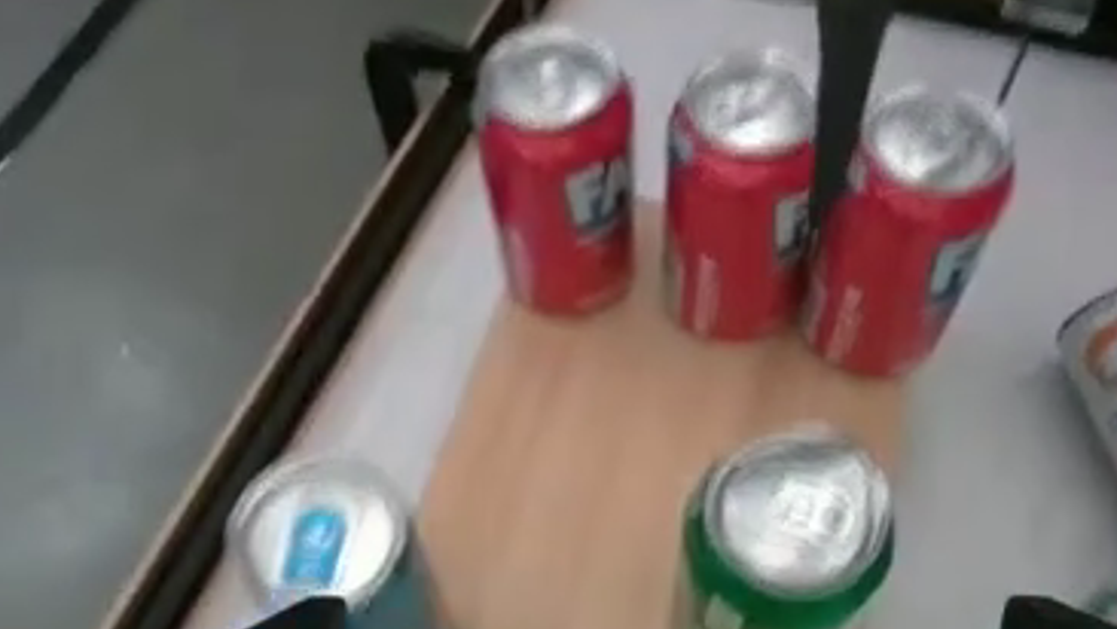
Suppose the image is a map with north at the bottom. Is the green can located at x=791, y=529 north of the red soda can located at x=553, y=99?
yes
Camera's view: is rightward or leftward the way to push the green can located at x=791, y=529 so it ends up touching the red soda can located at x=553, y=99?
leftward
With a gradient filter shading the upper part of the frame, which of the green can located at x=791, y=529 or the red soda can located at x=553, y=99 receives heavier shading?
the red soda can
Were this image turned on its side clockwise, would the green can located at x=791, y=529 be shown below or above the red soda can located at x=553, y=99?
below
